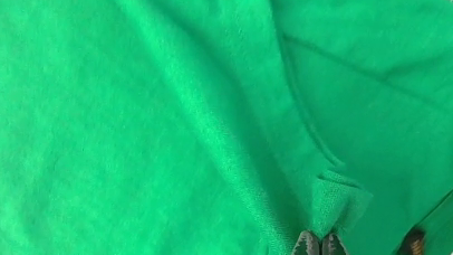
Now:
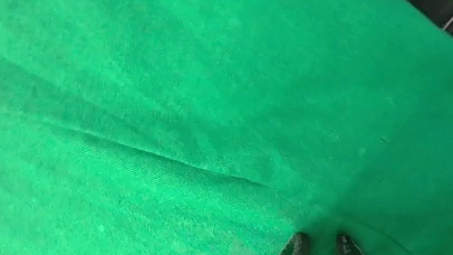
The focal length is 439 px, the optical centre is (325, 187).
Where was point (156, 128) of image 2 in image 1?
[258, 49]
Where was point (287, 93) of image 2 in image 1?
[335, 29]
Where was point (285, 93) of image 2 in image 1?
[333, 29]
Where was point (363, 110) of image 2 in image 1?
[378, 39]
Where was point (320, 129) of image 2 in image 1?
[354, 50]
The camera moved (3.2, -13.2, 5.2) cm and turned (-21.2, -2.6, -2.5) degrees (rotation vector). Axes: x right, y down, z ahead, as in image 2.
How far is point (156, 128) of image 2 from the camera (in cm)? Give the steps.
Same point in image 1: (258, 49)
Lens distortion: small
With the camera's turn undone = (258, 49) rotated by (21.2, 2.6, 2.5) degrees = (277, -166)
Shift in y = -166 - 128 = -294 px
Pixels from centre = -166 - 187 = -353 px
Depth = (focal length * move down - pixels from centre * move ahead) / shift = (439 * (-13.2) - (-353) * 5.2) / (-294) = (-5794.8 - (-1835.6)) / (-294) = -3959.2 / (-294) = 13.5 cm
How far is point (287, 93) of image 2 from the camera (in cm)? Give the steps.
Same point in image 1: (335, 29)
Lens distortion: small
With the camera's turn undone = (335, 29) rotated by (21.2, 2.6, 2.5) degrees = (373, -194)
Shift in y = -194 - 93 = -287 px
Pixels from centre = -194 - 187 = -381 px
Depth = (focal length * move down - pixels from centre * move ahead) / shift = (439 * (-13.2) - (-381) * 5.2) / (-287) = (-5794.8 - (-1981.2)) / (-287) = -3813.6 / (-287) = 13.3 cm
